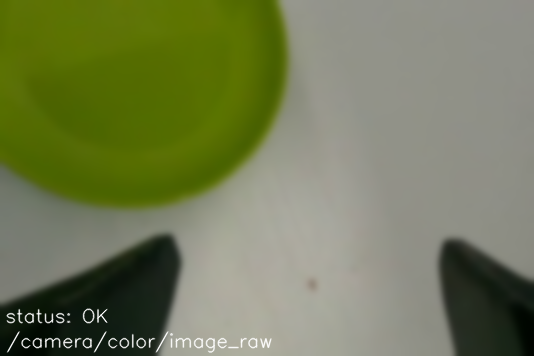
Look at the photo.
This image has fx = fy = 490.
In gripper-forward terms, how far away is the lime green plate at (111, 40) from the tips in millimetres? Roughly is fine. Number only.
114
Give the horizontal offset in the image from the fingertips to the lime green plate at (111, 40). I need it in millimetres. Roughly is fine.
left 94
